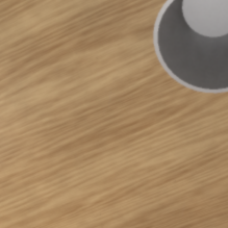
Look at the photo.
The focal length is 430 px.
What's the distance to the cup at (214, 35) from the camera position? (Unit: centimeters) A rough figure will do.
roughly 37 cm
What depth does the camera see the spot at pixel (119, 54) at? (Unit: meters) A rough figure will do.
roughly 0.41 m
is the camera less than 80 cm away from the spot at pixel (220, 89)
yes
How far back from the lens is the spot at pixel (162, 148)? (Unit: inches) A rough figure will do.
roughly 18 in
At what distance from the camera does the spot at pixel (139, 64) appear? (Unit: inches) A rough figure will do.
roughly 16 in
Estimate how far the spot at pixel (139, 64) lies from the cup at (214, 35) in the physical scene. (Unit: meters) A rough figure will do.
roughly 0.08 m
